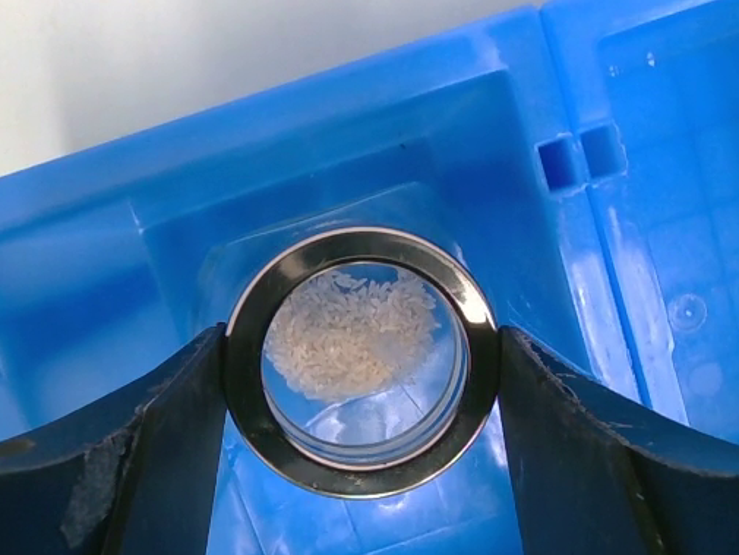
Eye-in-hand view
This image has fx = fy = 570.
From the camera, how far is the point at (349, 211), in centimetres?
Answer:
23.3 centimetres
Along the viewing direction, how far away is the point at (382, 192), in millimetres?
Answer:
234 millimetres
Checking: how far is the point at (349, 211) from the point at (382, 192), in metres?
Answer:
0.016 metres
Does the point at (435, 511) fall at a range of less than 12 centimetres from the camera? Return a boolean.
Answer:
false
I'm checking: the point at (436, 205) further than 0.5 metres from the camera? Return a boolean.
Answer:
false
